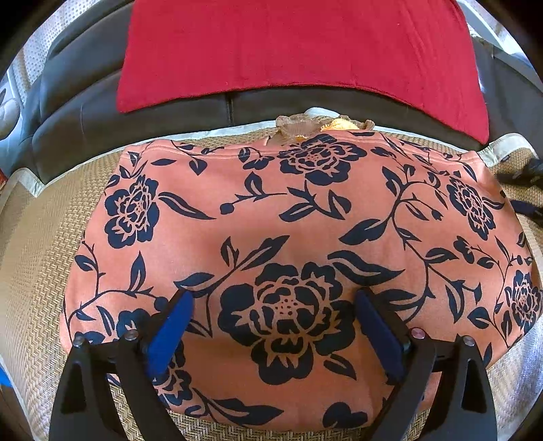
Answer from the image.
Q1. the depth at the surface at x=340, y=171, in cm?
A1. About 14.4 cm from the camera.

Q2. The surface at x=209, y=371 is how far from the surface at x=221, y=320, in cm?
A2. It's about 3.0 cm.

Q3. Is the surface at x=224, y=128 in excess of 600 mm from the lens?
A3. nope

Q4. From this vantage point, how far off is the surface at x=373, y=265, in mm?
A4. 101 mm from the camera.

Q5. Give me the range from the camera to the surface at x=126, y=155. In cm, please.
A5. Looks like 17.9 cm.

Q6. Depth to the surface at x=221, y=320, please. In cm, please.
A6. Depth: 10.2 cm.

